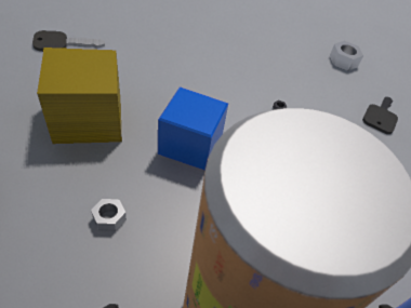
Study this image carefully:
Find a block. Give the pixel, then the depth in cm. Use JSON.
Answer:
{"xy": [80, 95], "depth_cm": 23.4}

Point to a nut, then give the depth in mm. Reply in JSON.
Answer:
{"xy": [105, 207], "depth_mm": 229}

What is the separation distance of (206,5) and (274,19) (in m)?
0.07

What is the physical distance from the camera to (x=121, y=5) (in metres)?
0.38

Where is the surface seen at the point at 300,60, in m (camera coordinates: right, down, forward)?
(0.089, -0.088, 0.357)

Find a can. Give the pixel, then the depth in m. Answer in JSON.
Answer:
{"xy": [293, 240], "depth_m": 0.092}

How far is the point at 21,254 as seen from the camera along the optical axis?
0.21 m

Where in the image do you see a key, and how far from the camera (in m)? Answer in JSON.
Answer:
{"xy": [381, 117], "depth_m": 0.312}

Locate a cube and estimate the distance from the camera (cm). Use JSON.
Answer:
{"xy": [190, 127], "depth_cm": 23.6}

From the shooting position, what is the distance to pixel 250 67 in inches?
13.38

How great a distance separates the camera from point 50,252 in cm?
21.3

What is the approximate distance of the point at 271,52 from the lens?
0.36 metres

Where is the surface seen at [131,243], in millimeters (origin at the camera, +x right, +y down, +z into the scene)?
(-41, 50, 220)

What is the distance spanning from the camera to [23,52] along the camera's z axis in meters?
0.32

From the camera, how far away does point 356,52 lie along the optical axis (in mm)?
355

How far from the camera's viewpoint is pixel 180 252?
0.719ft
